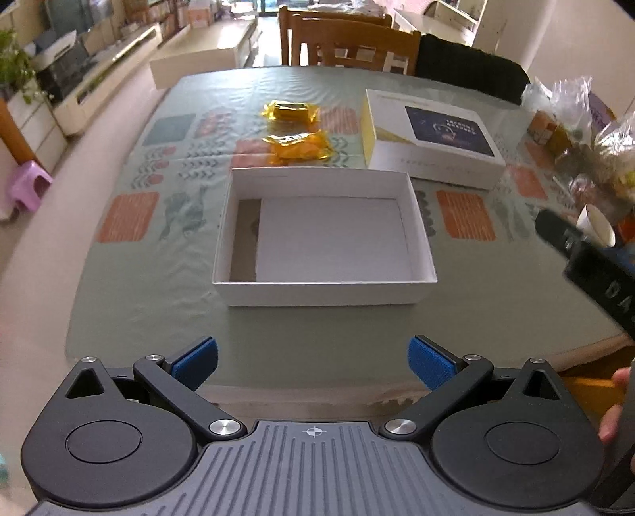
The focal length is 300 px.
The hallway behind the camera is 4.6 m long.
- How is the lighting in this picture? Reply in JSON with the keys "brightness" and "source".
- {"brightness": "bright", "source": "looks like daylight"}
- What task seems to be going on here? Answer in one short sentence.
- Someone seems to be using a gripper to pack the yellow packets into the open box.
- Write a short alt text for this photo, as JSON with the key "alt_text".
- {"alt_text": "A gripper in front of a dining table holding an open white box, its lid and two shiny yellow packets"}
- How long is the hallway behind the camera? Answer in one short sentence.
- The hallway behind the camera is 4.6 m long.
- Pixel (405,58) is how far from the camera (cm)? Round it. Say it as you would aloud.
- Seventy-four centimetres
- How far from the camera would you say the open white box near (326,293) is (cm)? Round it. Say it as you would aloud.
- Thirty-three centimetres
